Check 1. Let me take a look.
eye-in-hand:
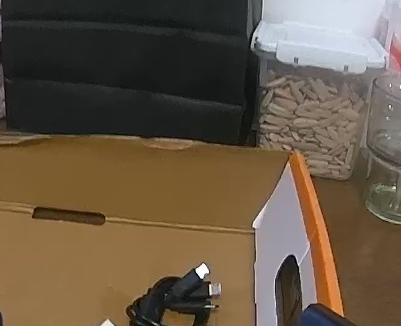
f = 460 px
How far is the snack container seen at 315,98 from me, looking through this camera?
It's roughly 0.390 metres from the lens.
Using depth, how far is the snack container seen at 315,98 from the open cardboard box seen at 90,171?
roughly 0.200 metres
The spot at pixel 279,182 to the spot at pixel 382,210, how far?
About 0.119 metres apart.
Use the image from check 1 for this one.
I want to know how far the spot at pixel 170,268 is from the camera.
It's 0.299 metres away.
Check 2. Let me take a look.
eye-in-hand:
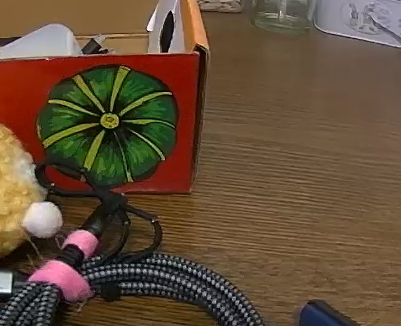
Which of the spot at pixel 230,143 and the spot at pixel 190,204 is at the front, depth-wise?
The spot at pixel 190,204, I think.
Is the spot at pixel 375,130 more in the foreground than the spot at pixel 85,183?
No.
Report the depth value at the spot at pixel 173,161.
That's 0.202 metres.
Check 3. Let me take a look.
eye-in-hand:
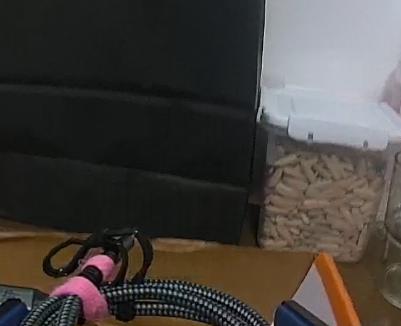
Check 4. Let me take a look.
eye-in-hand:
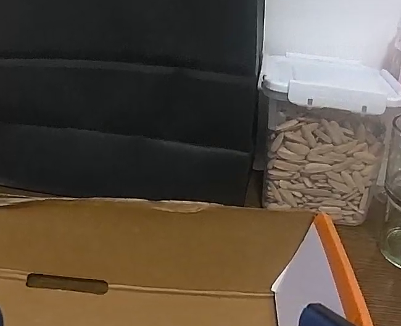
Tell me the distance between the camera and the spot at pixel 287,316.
The depth is 0.260 metres.
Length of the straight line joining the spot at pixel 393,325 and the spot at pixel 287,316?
About 0.086 metres, straight-line.
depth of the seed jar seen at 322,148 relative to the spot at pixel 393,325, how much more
It's 0.079 metres deeper.
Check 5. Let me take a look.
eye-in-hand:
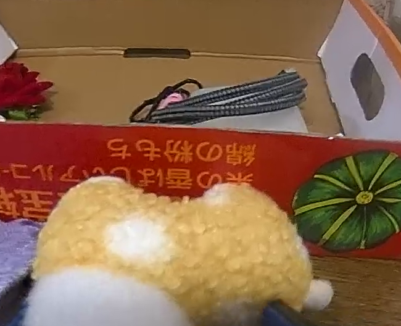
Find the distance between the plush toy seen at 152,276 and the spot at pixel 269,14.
About 0.298 metres, straight-line.
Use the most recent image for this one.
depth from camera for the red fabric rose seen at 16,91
About 0.299 metres.
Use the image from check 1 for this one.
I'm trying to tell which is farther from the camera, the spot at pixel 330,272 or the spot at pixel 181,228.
I think the spot at pixel 181,228.
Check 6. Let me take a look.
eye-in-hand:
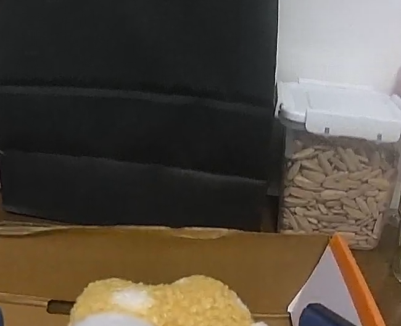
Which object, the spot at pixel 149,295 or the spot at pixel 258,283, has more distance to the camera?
The spot at pixel 258,283 is farther.
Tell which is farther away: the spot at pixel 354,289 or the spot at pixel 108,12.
It would be the spot at pixel 108,12.
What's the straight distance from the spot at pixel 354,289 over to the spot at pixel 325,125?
I get 0.144 metres.
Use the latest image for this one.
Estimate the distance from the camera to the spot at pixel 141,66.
Depth: 0.364 metres.
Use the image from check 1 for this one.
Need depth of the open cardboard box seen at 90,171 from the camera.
Its depth is about 0.327 metres.
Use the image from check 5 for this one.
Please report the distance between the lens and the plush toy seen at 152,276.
Estimated at 0.121 metres.
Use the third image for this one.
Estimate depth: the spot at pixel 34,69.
Around 0.360 metres.
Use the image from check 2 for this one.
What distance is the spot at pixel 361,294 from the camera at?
Roughly 0.171 metres.
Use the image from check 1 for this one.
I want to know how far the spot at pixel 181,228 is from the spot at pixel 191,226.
It comes to 0.008 metres.
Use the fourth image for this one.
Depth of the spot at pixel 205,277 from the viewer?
That's 0.293 metres.
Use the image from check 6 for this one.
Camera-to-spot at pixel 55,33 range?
It's about 0.366 metres away.
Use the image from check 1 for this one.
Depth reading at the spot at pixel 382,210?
0.373 metres.
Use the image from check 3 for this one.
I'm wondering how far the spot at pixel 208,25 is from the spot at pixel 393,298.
It comes to 0.249 metres.
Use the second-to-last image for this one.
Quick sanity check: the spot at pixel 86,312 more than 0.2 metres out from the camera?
No.
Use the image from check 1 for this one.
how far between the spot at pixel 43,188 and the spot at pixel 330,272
Estimated: 0.229 metres.
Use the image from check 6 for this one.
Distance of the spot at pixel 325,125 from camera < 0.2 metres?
No.
